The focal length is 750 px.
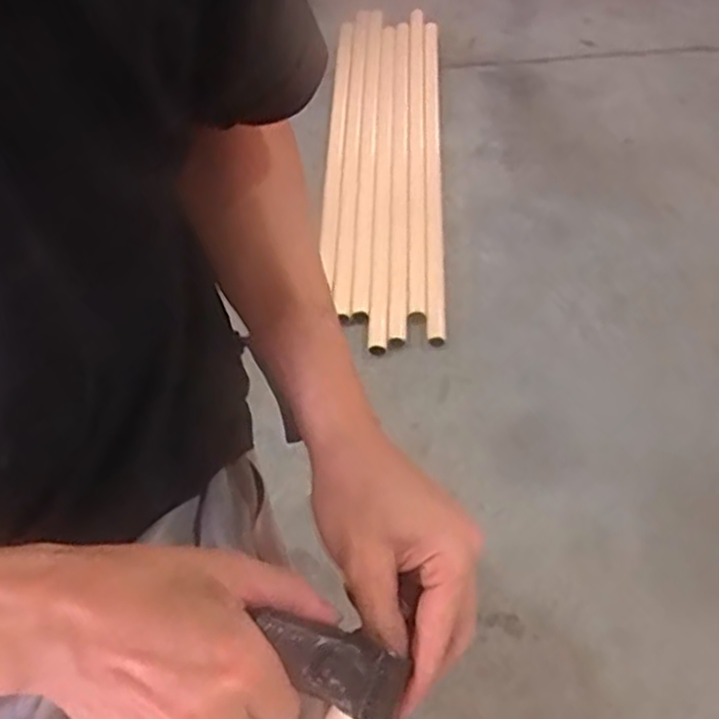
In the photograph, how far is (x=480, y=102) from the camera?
4.369 ft

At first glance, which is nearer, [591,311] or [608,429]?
[608,429]

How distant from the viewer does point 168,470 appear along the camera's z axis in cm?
39.5

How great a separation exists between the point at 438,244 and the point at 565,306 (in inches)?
8.49

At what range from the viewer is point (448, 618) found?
0.355 metres

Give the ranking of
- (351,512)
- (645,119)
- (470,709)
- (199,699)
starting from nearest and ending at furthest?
(199,699), (351,512), (470,709), (645,119)

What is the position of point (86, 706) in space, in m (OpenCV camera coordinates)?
(-0.104, 0.132, 0.285)

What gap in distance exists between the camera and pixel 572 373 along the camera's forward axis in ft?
3.527

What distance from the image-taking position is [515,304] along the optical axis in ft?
3.756

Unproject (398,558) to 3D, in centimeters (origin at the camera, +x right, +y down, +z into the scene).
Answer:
(1.9, 9.5, 35.7)

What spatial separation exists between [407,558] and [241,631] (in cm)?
9.4

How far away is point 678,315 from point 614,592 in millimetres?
481

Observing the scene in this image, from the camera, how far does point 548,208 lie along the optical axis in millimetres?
1201

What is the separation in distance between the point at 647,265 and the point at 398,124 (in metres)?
0.482

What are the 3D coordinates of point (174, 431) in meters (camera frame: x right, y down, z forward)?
(-0.099, 0.038, 0.401)

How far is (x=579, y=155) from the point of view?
123.4 centimetres

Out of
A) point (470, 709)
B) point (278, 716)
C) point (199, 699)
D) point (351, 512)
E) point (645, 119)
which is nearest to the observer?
point (199, 699)

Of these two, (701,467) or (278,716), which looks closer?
(278,716)

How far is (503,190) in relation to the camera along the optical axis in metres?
1.223

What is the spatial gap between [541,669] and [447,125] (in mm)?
892

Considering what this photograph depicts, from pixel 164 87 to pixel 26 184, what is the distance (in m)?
0.068

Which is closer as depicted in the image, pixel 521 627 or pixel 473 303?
pixel 521 627

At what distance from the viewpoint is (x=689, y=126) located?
1337 mm
